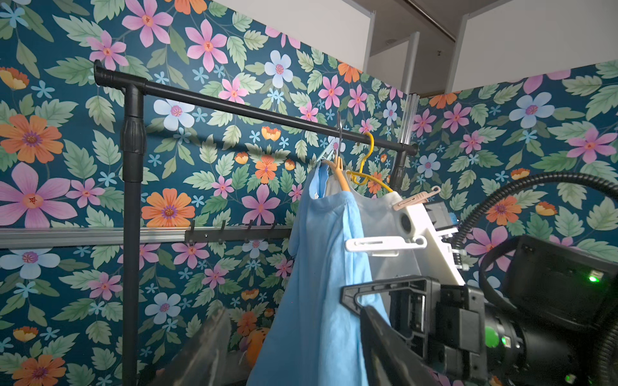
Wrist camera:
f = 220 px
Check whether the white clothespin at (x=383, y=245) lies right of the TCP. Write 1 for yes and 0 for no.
1

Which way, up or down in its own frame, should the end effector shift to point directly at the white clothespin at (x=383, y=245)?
down

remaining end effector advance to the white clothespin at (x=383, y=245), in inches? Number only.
4.5

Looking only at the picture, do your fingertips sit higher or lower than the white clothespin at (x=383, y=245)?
lower

